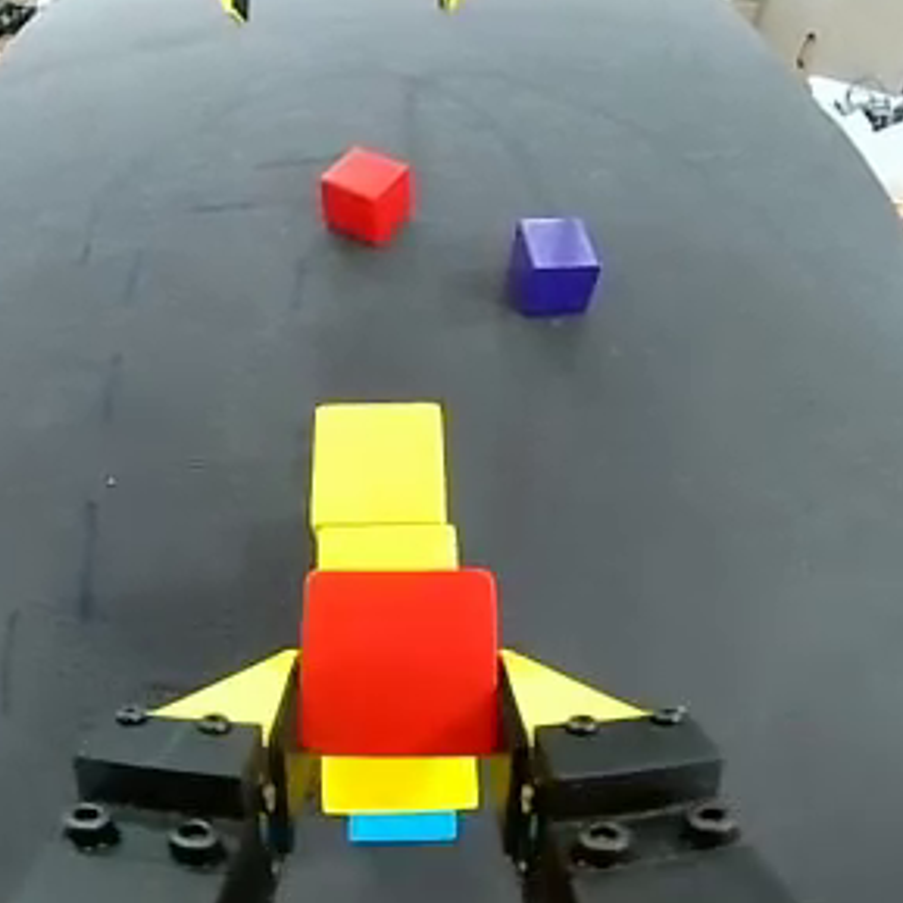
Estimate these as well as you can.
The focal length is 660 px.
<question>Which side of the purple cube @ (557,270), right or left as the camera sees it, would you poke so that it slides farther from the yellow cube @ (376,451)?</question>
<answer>left</answer>
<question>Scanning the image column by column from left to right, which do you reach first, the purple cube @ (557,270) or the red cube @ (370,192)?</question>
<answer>the red cube</answer>
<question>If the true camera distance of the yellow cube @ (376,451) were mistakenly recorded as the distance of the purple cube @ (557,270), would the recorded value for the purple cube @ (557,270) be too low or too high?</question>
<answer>too low</answer>
